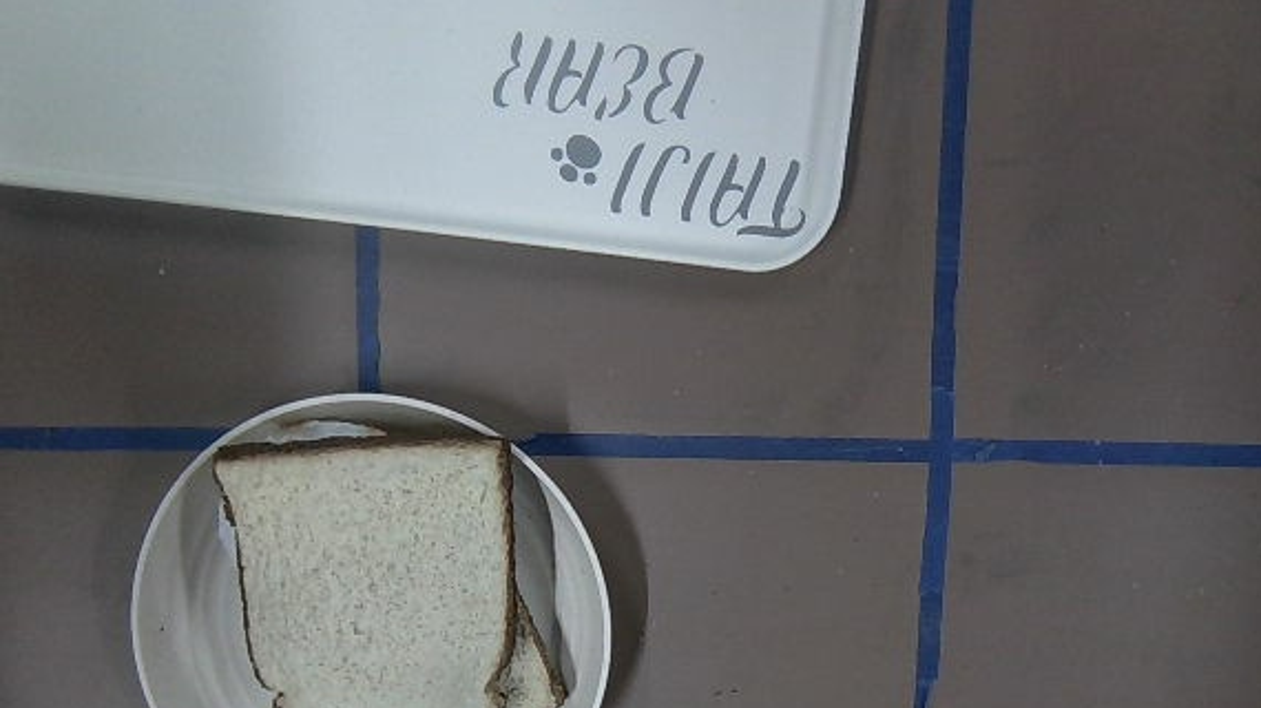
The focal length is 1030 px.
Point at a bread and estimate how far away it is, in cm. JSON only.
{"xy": [377, 571], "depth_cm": 40.8}
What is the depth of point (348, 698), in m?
0.421
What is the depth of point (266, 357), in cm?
43.8
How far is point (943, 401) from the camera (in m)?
0.439
